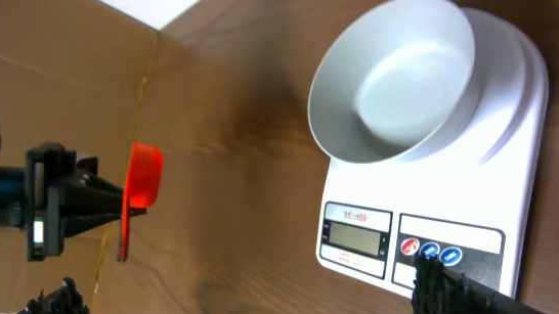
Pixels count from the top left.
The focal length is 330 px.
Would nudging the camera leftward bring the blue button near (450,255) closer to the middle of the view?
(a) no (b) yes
a

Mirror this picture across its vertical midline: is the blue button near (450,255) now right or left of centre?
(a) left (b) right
a

